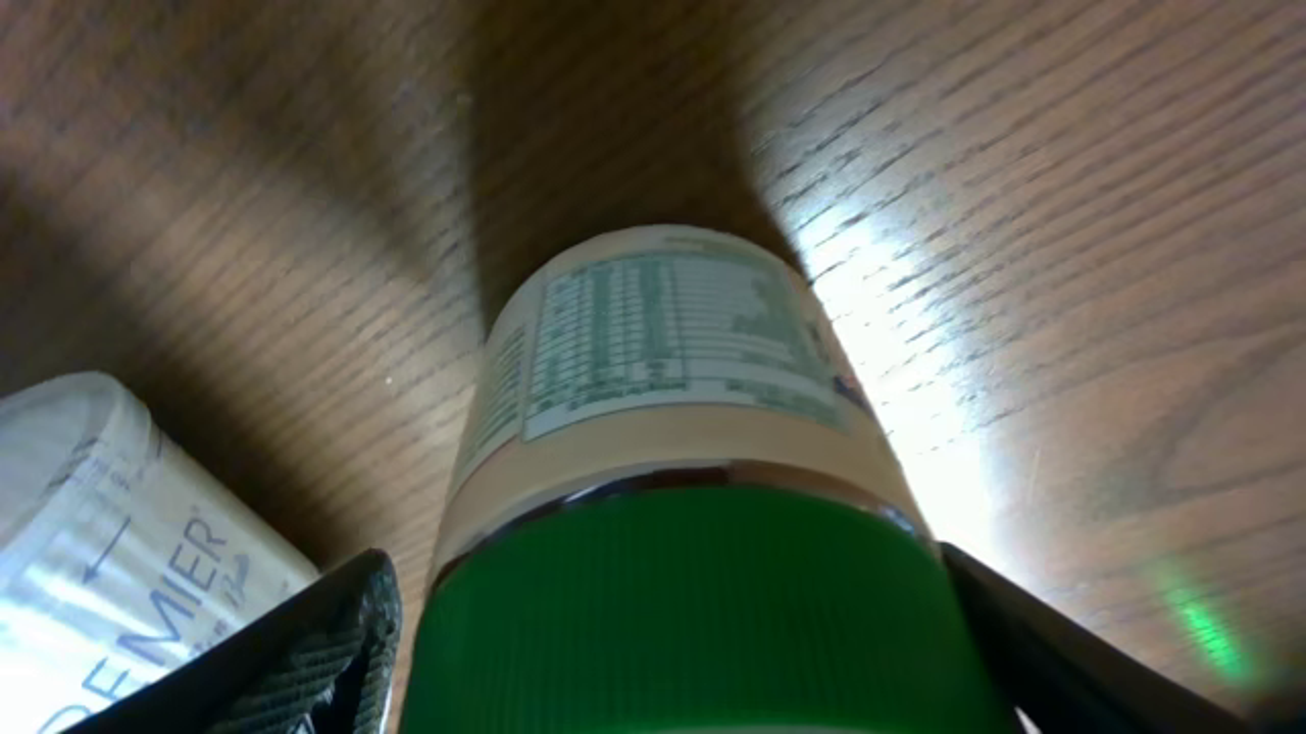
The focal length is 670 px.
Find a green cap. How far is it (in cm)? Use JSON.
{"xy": [696, 608], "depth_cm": 5.6}
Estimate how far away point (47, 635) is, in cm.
9.0
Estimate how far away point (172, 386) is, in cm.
13.2
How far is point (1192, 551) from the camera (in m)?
0.180
